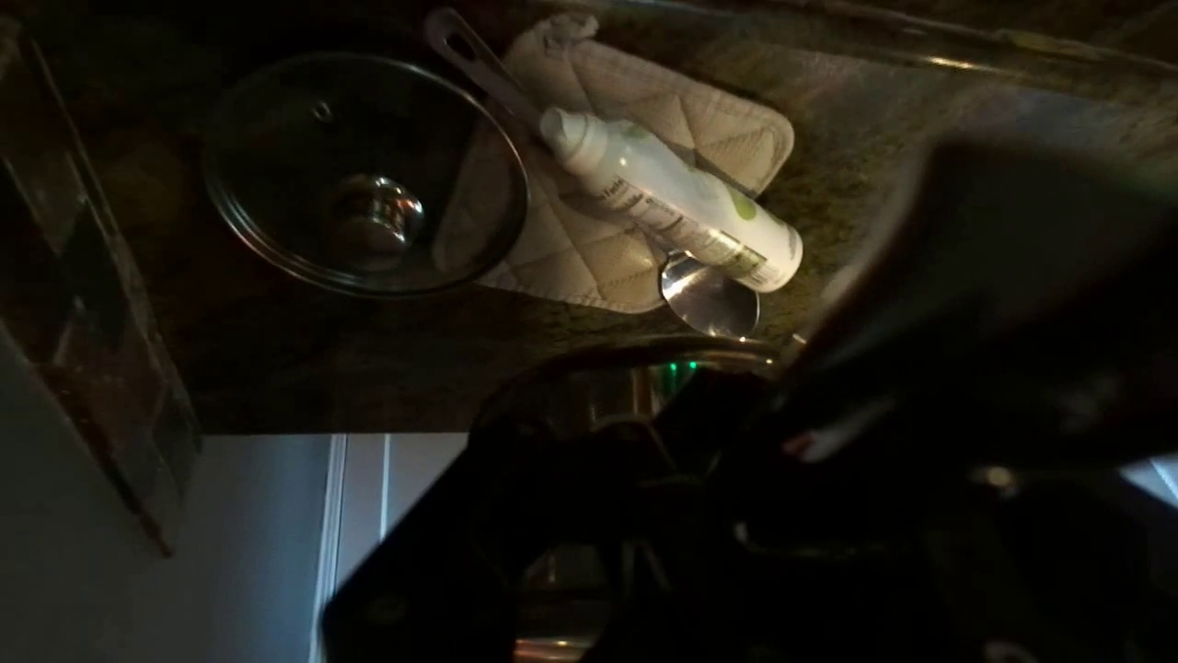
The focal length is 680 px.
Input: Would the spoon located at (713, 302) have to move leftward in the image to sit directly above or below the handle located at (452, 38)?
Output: yes
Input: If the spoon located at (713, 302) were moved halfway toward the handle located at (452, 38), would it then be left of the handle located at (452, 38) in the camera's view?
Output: no
